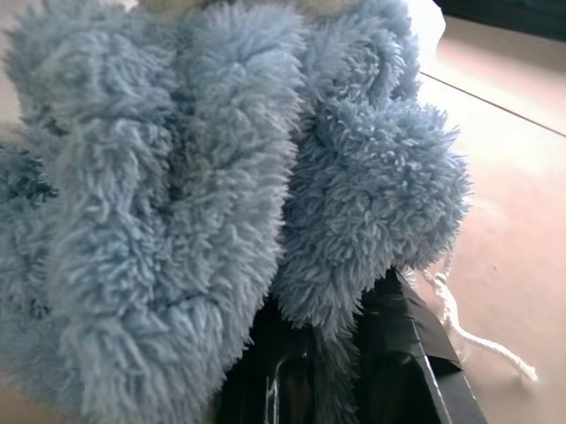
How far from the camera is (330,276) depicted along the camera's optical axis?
6.0cm

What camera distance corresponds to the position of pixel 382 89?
0.06 m

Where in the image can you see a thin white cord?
[467, 334]

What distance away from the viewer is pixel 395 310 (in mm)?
62

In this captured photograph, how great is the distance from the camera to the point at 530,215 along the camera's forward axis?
152 millimetres

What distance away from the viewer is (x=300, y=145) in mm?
64

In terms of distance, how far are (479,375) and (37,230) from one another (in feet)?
0.39

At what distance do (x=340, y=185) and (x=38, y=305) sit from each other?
0.185 feet

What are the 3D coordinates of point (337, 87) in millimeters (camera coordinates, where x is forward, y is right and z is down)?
(60, 10, -22)

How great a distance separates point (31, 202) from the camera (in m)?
0.06

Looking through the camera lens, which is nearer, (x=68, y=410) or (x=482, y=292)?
(x=68, y=410)

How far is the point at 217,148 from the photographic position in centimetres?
5.3

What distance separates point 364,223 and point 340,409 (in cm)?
3.5

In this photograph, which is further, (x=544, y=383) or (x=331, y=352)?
(x=544, y=383)

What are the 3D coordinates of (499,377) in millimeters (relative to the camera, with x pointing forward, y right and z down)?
(102, 65, 49)

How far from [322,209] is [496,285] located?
0.10 metres

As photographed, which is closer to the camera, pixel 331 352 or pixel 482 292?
pixel 331 352

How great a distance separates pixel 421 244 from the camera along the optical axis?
0.198 ft
